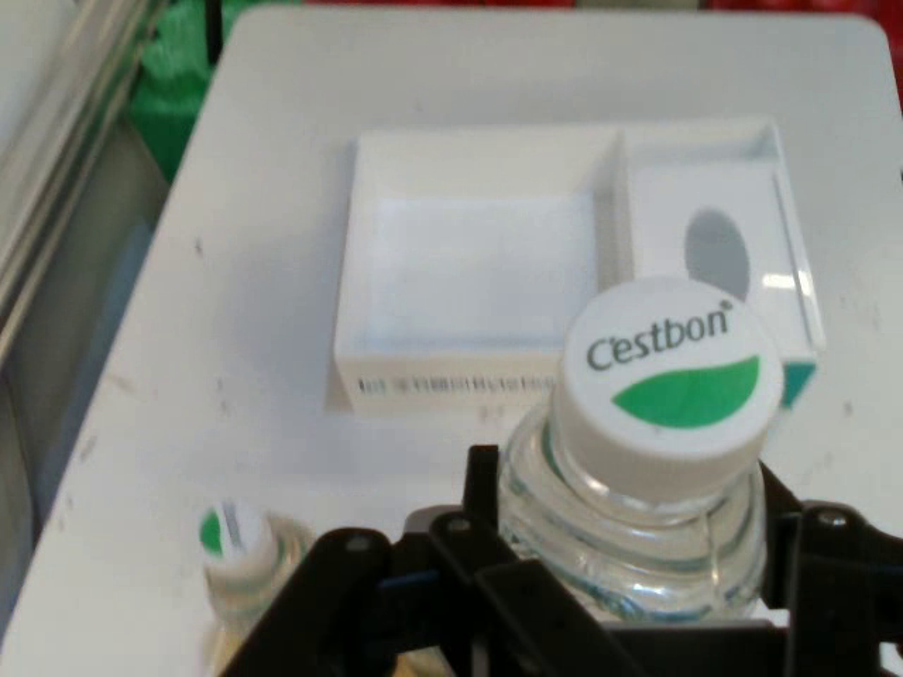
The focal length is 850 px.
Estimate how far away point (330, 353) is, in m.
0.632
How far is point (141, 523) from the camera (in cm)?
57.4
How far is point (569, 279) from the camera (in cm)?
64.4
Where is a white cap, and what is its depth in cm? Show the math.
Location: (236, 536)
Edge pixels: (231, 501), (246, 580)
Size in pixels = √((246 - 231)² + (580 - 501)²) = 80 px
True size ≈ 3.4 cm
Depth = focal length × true size / size in pixels = 850 × 3.4 / 80 = 36.1 cm
